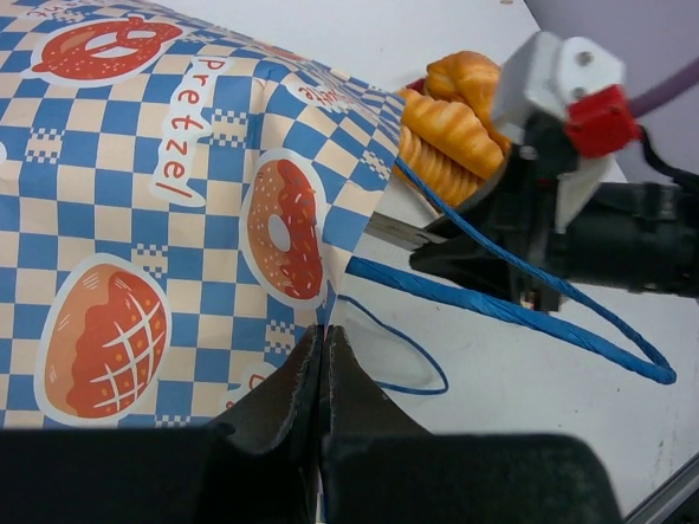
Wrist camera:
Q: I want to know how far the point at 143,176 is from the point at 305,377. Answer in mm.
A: 116 mm
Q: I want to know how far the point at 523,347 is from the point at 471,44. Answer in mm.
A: 430 mm
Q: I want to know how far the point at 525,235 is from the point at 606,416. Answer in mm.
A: 374 mm
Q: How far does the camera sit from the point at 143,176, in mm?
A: 175 mm
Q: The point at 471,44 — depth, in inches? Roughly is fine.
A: 25 in
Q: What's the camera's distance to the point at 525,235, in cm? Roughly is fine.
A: 23 cm
